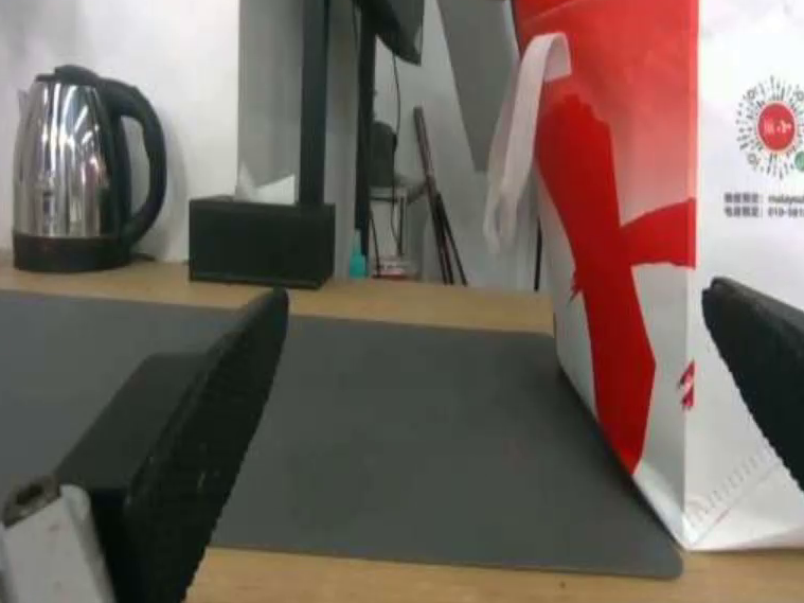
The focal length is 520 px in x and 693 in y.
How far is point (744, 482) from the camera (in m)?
0.30
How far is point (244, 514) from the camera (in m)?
0.31
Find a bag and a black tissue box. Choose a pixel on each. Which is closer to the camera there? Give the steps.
Bag: at (732, 105), depth ≈ 29.8 cm
Black tissue box: at (251, 243), depth ≈ 79.1 cm
Comparison: 29.8 < 79.1
Answer: bag
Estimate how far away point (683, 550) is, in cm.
30.7
